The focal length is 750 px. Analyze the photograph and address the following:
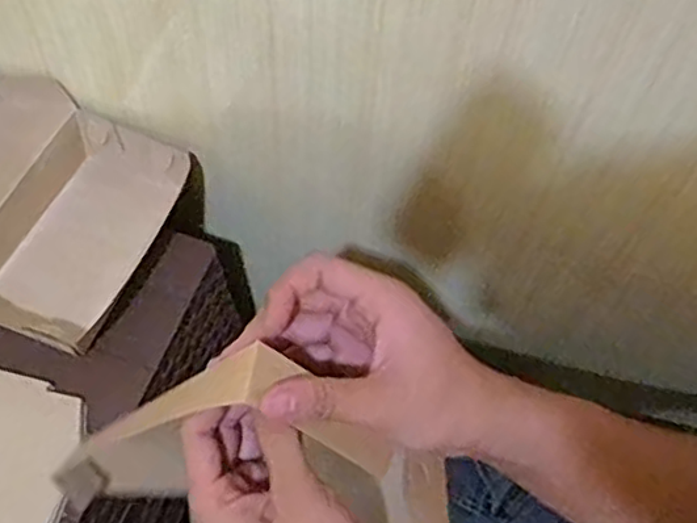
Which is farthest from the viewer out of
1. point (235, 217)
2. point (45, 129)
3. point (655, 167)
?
point (235, 217)

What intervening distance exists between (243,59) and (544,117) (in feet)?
0.664

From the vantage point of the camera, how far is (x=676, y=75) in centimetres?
40.4

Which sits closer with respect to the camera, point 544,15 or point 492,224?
point 544,15

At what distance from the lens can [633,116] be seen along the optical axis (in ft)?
1.430

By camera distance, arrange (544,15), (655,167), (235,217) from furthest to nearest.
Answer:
(235,217), (655,167), (544,15)

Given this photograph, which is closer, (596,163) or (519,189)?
(596,163)

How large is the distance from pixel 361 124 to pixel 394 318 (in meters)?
0.178

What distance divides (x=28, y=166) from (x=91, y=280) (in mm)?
107

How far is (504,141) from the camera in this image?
1.609 feet

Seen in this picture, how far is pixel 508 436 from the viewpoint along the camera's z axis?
40.3 cm

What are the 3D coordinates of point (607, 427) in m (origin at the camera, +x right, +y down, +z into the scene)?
(0.136, 0.086, 0.415)

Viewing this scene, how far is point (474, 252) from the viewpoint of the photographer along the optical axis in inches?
24.03

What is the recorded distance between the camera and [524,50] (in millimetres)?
420

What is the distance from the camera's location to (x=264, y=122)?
548mm

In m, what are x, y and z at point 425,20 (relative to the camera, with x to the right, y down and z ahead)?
(0.045, -0.140, 0.424)

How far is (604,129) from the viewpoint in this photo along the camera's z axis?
45.3cm

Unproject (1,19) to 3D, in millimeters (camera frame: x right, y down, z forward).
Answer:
(-266, -185, 543)

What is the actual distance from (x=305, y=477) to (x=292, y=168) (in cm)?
27.3

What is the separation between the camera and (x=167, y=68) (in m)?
0.534

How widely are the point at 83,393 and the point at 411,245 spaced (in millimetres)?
279

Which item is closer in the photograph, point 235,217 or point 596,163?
point 596,163

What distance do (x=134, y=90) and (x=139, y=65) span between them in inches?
1.19
